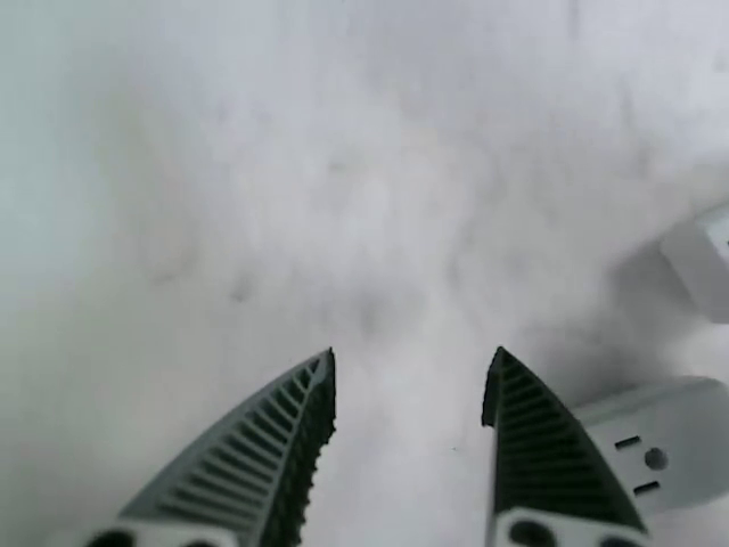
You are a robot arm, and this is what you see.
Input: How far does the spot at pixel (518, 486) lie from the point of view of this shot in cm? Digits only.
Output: 8.5
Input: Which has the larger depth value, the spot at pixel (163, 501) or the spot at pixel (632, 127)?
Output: spot at pixel (632, 127)
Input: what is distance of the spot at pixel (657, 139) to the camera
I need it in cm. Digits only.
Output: 14.3
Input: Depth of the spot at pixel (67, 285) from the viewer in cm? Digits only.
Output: 16.1
